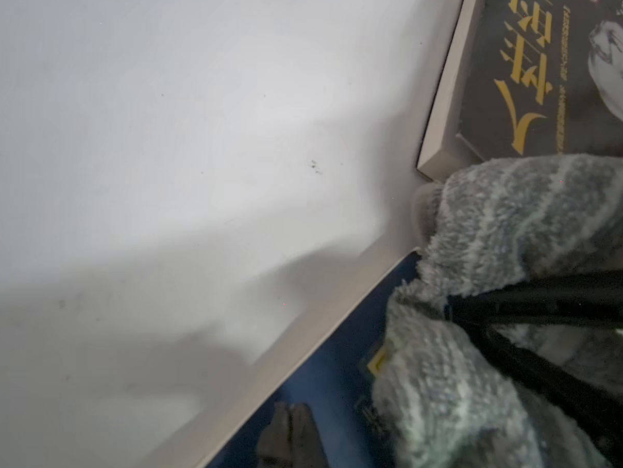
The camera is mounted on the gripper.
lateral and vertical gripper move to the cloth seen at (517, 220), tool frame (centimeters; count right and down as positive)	(+6, -5)
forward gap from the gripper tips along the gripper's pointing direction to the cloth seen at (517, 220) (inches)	1
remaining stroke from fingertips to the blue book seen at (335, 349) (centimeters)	2
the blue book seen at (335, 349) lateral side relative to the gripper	right
